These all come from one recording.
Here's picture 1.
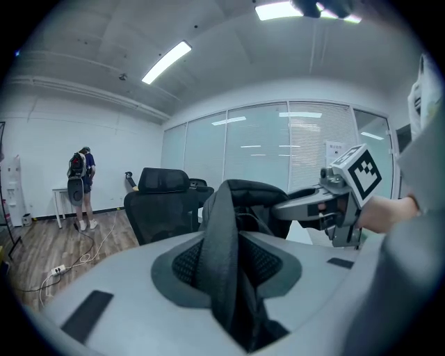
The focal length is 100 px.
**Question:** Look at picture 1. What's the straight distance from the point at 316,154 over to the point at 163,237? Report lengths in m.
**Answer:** 1.96

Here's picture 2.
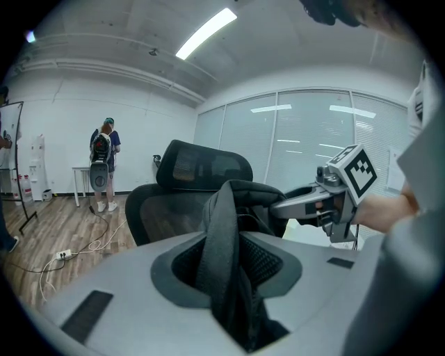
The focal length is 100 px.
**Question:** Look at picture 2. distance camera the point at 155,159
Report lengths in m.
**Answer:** 2.32

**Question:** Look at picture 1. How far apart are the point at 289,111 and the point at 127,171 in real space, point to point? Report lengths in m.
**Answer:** 3.78

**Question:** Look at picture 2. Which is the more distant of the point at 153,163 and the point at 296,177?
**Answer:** point at 153,163

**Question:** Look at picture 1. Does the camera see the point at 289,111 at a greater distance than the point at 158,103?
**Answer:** nope

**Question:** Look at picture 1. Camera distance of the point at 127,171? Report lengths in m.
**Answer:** 2.21

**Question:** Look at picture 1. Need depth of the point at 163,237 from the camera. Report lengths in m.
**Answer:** 0.58

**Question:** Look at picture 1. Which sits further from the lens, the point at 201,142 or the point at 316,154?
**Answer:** point at 201,142

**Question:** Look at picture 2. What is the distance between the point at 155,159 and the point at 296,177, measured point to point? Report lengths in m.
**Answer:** 2.86

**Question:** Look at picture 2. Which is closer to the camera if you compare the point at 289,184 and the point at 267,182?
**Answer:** point at 289,184

